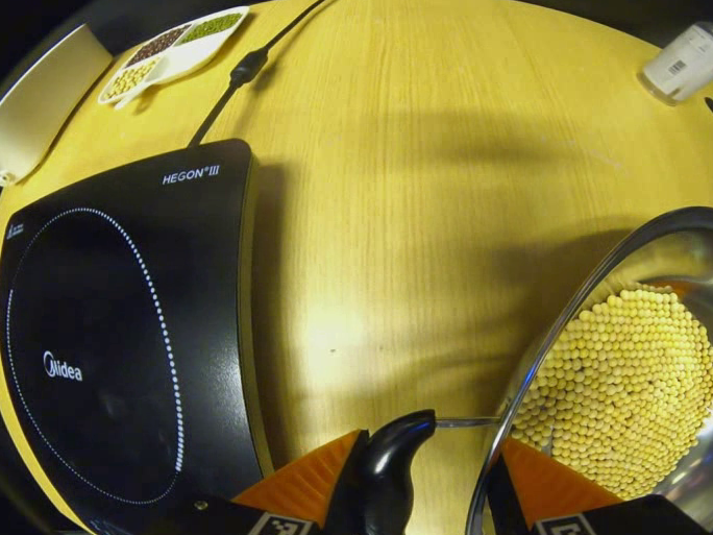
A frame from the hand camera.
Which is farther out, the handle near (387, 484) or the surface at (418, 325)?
the surface at (418, 325)
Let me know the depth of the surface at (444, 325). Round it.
17 centimeters
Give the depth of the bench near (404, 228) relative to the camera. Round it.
18 centimeters
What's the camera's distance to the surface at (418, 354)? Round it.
16 centimeters
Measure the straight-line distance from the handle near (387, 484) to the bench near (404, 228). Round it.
14 centimeters
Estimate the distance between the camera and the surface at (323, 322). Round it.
17 centimeters
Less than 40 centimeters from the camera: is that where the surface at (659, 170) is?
yep
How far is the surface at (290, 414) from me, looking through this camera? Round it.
16 centimeters
